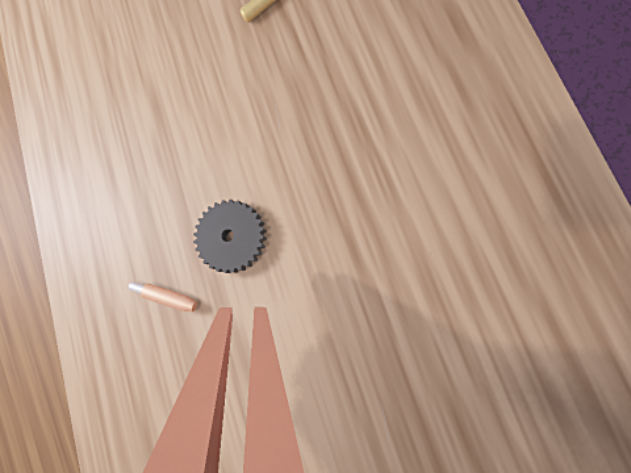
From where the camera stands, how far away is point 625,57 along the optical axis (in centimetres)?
85.6

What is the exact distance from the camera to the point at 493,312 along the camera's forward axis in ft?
0.63

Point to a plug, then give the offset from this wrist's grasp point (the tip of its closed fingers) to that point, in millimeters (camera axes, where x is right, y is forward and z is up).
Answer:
(164, 296), offset (-60, 70, -6)

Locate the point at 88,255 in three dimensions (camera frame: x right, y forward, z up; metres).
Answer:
(-0.147, 0.227, -0.012)

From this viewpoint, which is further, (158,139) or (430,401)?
(158,139)

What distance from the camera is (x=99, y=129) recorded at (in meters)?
0.24

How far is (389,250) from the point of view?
0.20 m

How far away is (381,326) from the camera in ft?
0.65

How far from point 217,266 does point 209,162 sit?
66 mm

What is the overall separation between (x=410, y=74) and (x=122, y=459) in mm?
273

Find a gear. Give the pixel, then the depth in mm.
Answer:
(241, 242), 205 mm

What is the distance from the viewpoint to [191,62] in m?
0.23

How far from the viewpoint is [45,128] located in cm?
24.5

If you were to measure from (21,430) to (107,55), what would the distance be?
254mm

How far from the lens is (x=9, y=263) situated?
235 millimetres

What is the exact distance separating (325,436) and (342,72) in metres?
0.20

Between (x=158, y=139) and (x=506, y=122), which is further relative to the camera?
(x=158, y=139)

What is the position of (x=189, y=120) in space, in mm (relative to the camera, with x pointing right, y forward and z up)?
(-80, 230, 74)
